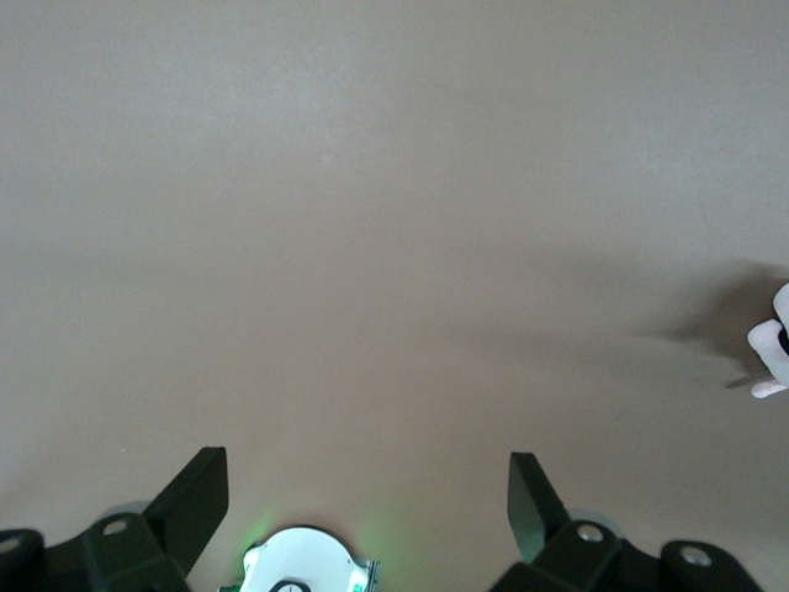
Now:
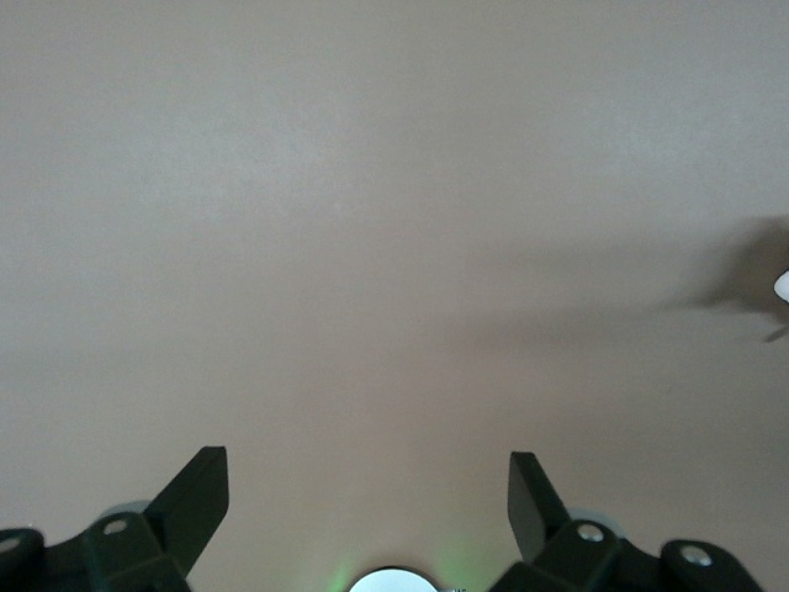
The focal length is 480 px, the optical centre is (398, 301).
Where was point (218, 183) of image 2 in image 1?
[207, 108]
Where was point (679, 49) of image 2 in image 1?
[712, 68]
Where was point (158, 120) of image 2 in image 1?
[155, 27]
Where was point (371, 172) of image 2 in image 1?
[366, 130]
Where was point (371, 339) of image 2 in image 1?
[334, 302]
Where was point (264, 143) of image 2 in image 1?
[261, 77]
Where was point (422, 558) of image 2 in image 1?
[343, 524]
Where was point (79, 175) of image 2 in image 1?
[63, 69]
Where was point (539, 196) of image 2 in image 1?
[533, 192]
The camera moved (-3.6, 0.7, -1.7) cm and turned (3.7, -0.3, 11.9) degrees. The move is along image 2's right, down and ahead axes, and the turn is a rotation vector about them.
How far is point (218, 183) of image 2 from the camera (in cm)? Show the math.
Same point in image 1: (207, 108)
Lens distortion: small
Without the rotation = (207, 108) rotated by (-3.7, 0.3, -11.9) degrees = (182, 185)
Shift in x = 182 − 218 = -36 px
Pixels from centre = 182 − 398 = -216 px
Depth = (focal length × move right − pixels from centre × move ahead) / shift = (480 × (-3.6) − (-216) × (-1.7)) / (-36) = (-1728 − 367.2) / (-36) = -2095.2 / (-36) = 58.2 cm
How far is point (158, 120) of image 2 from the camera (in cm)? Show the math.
Same point in image 1: (155, 27)
Lens distortion: small
Without the rotation = (155, 27) rotated by (-3.7, 0.3, -11.9) degrees = (119, 120)
Shift in x = 119 − 158 = -39 px
Pixels from centre = 119 − 398 = -279 px
Depth = (focal length × move right − pixels from centre × move ahead) / shift = (480 × (-3.6) − (-279) × (-1.7)) / (-39) = (-1728 − 474.3) / (-39) = -2202.3 / (-39) = 56.5 cm
